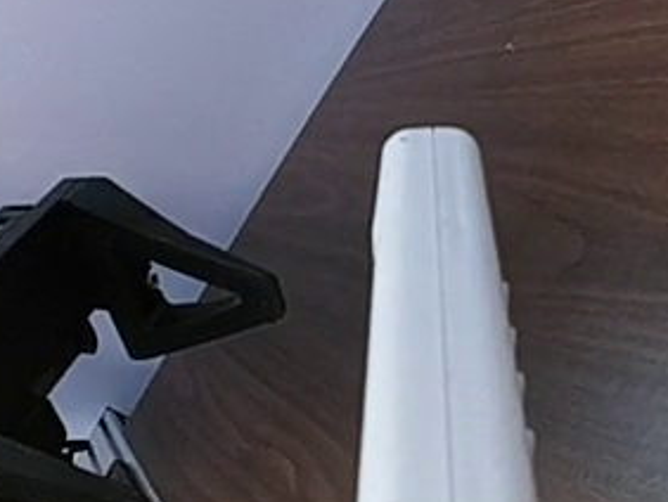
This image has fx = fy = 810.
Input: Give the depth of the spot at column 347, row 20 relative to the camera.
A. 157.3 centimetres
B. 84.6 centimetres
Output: B.
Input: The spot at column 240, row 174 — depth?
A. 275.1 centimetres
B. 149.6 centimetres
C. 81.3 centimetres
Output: C.
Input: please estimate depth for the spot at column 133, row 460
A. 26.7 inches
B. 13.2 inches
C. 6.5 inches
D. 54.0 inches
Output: A.
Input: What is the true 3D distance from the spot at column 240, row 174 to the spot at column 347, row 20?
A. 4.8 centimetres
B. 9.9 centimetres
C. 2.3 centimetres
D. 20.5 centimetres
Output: D.
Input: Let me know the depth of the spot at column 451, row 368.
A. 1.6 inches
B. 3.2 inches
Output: B.
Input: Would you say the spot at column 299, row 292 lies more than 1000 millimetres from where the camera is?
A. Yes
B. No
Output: B.
